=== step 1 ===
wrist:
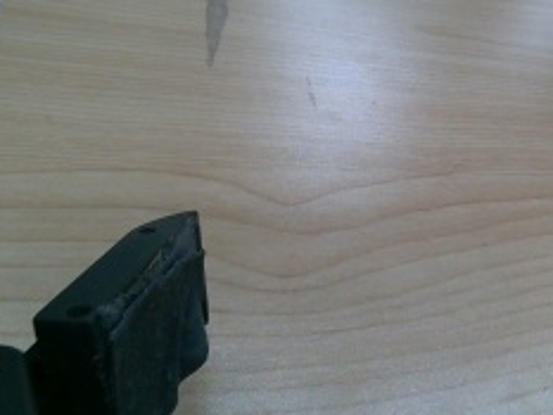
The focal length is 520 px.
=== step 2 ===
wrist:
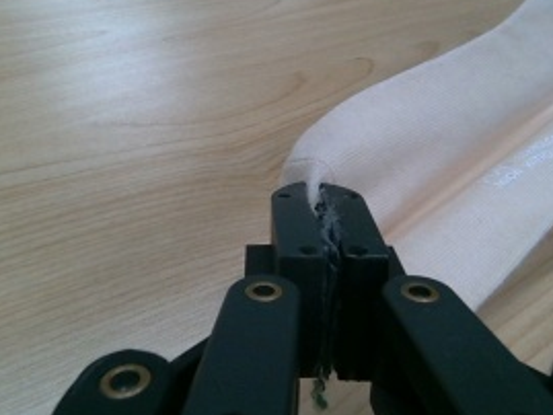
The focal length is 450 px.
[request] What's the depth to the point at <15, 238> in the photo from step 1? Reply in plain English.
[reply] About 13.2 centimetres.
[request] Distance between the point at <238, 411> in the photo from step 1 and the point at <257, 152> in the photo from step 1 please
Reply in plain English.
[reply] roughly 7.9 centimetres
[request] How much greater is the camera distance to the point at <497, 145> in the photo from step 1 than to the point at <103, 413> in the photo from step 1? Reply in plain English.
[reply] My estimate is 11.1 centimetres.
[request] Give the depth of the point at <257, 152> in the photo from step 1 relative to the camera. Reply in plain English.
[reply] I'd estimate 16.1 centimetres.
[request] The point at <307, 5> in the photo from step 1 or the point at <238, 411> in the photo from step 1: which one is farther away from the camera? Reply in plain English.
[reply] That's the point at <307, 5> in the photo from step 1.
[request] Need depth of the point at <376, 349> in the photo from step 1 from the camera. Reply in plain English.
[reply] Roughly 12.0 centimetres.
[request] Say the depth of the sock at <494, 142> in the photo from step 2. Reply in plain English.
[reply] 14.1 centimetres or so.
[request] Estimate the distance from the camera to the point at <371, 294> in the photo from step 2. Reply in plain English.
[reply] Looks like 8.2 centimetres.
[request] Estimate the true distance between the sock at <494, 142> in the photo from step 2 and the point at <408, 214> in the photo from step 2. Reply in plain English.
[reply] The distance is about 4.4 centimetres.
